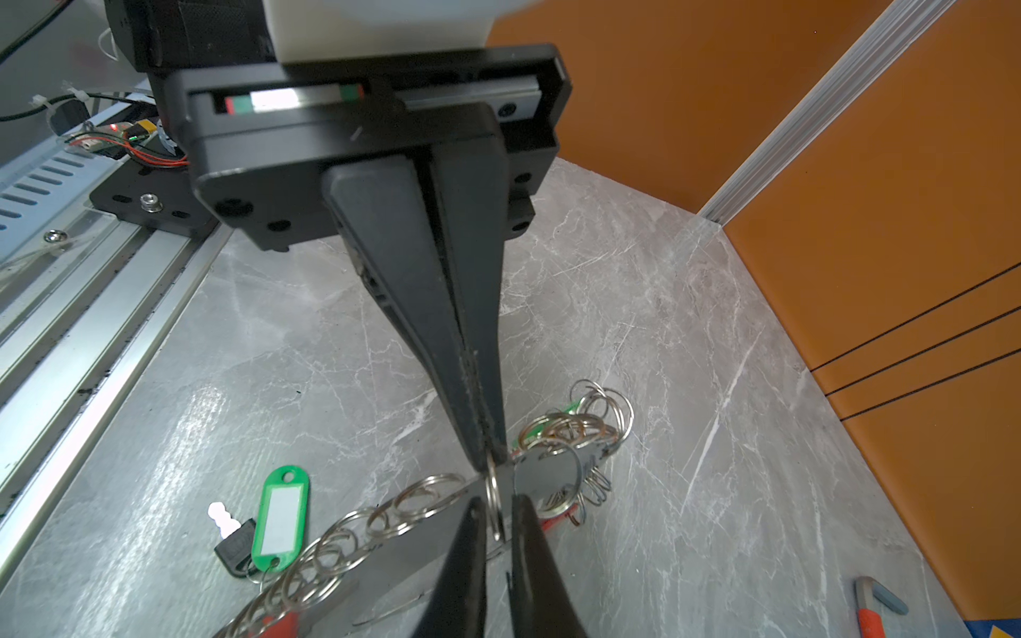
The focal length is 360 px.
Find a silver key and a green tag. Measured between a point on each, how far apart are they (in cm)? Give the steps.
Silver key: pixel (218, 512), depth ≈ 18.3 cm
Green tag: pixel (278, 543), depth ≈ 18.4 cm
Gap across the image ≈ 3.4 cm
Depth gap = 18.4 - 18.3 = 0.1 cm
Distance = √(gap across the image² + depth gap²) = √(3.4² + 0.1²) = 3.4 cm
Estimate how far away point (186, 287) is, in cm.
24.3
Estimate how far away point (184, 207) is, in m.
0.267
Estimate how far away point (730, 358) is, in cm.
44.6
